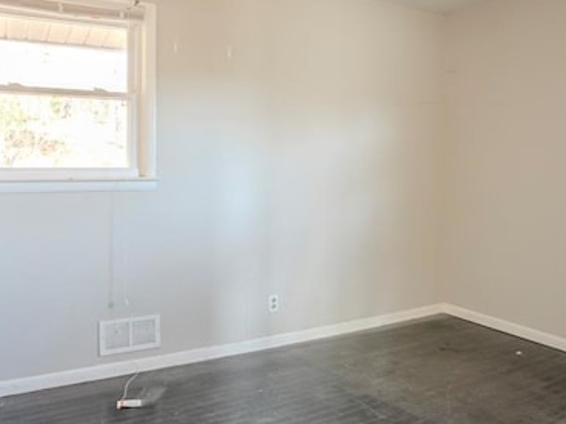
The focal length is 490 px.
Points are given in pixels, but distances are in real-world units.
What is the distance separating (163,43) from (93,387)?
6.84 ft

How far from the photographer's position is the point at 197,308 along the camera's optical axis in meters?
3.21

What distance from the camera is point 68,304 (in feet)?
9.07

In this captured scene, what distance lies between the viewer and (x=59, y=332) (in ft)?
9.02

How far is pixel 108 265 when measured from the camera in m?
2.87

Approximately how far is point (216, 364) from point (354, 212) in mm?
1565

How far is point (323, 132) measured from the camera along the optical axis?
12.1 ft

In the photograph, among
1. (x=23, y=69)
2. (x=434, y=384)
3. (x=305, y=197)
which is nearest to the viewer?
(x=23, y=69)

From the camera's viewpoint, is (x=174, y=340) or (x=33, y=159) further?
(x=174, y=340)

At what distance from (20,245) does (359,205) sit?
245 cm

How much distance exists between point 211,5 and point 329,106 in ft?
3.82

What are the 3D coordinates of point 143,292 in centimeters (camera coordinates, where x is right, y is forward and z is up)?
(-87, 299, -49)

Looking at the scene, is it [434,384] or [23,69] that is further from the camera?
[434,384]

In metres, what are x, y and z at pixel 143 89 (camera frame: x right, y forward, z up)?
(-0.86, 2.90, 0.75)

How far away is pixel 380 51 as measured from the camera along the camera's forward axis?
3943mm

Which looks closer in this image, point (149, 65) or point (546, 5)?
point (149, 65)

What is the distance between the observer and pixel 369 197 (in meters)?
4.00

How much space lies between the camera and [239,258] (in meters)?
3.37

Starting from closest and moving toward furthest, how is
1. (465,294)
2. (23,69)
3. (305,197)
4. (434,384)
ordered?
(23,69) < (434,384) < (305,197) < (465,294)

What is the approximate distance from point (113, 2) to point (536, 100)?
3.04 meters

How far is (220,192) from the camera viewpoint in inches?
128

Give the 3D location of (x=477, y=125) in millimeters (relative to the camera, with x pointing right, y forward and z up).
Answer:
(1572, 4126, 721)

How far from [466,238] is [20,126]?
11.5 ft
